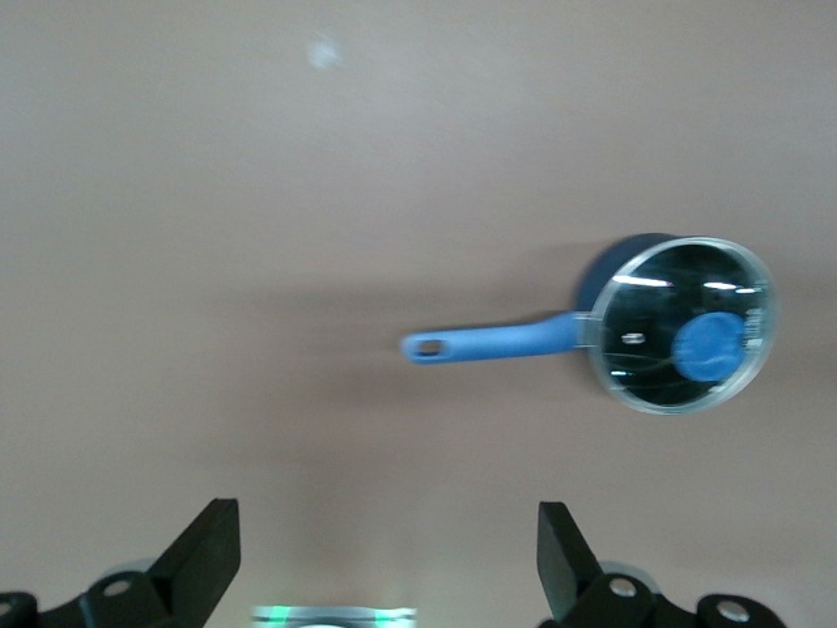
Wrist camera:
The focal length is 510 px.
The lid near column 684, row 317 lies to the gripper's right.
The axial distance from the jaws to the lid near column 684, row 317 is 29.9 centimetres.
